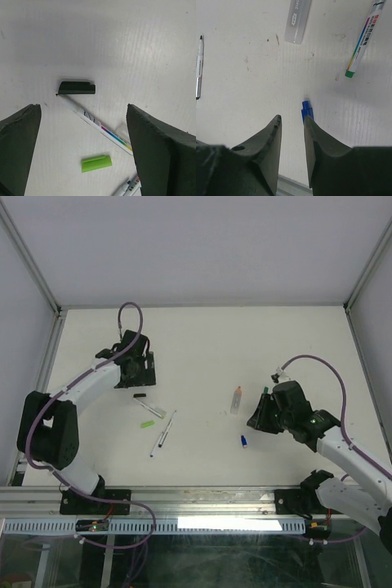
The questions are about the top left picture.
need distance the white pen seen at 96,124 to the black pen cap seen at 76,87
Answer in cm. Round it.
5 centimeters.

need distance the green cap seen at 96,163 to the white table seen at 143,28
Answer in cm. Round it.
18 centimeters.

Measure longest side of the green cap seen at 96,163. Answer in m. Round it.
0.04 meters.

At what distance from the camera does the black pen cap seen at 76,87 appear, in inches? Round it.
8 inches.

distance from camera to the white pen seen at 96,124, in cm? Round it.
22 centimeters.

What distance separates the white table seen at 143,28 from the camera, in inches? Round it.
7 inches.

